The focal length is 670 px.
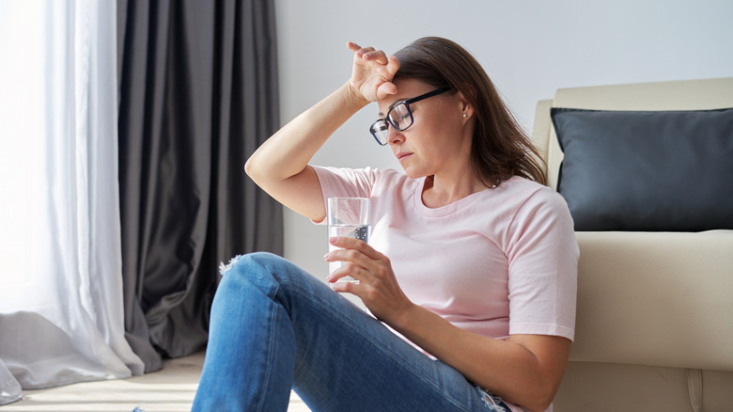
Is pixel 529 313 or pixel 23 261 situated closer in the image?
pixel 529 313

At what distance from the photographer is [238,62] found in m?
3.02

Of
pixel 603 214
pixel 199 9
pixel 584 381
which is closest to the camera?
pixel 584 381

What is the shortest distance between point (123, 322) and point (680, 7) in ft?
7.66

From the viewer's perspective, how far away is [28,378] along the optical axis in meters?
2.18

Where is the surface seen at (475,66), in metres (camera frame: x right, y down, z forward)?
(0.22, -0.28, 1.34)

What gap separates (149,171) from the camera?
8.49 ft

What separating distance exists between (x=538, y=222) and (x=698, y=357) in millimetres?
507

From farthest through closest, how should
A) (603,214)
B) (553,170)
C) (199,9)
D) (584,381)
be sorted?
(199,9) → (553,170) → (603,214) → (584,381)

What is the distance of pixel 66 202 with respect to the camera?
2.30 metres

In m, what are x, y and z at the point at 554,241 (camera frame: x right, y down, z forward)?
(0.32, 0.06, 1.14)

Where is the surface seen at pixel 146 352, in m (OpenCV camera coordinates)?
(-0.83, 0.55, 2.51)

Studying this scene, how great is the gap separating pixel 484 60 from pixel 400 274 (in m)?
1.67

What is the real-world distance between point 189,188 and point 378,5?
114 centimetres

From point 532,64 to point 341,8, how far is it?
0.91 m

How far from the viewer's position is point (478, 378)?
3.46 ft

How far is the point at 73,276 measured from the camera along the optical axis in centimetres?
231

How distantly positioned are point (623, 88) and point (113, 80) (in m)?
1.81

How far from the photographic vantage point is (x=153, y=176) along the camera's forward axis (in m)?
2.59

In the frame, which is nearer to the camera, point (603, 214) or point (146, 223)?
point (603, 214)

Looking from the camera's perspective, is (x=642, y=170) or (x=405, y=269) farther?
(x=642, y=170)

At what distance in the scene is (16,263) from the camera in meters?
2.26

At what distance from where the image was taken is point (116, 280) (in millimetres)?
2412
